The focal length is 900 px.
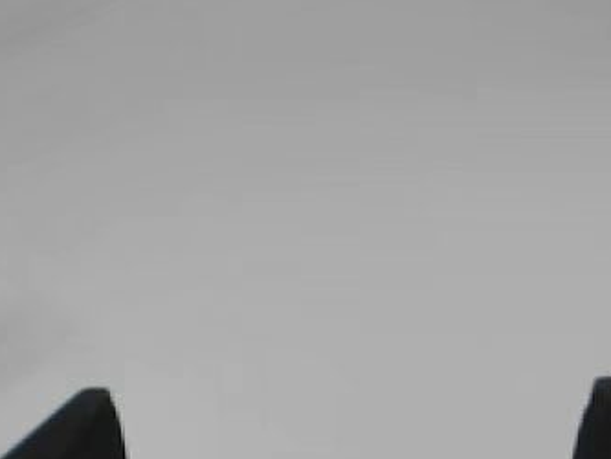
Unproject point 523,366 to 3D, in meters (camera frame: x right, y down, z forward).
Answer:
(0.082, 0.051, 0.330)

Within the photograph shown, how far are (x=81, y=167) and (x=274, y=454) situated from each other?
0.146 meters

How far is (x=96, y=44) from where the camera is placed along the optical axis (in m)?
0.409

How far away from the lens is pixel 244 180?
374mm

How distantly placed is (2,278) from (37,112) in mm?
77

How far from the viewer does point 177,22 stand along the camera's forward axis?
41.3 cm

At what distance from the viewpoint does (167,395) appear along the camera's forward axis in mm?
333

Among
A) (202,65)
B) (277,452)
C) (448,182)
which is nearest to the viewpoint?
(277,452)

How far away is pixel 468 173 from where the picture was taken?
369 mm

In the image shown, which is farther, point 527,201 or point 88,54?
point 88,54

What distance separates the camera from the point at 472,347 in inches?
13.18

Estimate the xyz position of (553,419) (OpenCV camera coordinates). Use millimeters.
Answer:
(90, 69, 320)

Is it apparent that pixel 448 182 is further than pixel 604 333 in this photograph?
Yes

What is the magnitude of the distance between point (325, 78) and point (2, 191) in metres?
0.142

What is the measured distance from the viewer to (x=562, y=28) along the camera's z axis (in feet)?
1.311

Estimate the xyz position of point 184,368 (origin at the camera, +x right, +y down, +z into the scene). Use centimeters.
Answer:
(-4.5, 5.2, 33.8)

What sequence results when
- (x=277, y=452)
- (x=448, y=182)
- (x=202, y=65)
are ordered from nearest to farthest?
(x=277, y=452)
(x=448, y=182)
(x=202, y=65)

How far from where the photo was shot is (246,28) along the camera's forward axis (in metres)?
0.409

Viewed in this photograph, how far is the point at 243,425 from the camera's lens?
327mm

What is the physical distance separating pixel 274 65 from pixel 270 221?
7.7 cm

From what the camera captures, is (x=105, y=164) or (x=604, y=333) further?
(x=105, y=164)

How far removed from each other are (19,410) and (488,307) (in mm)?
178
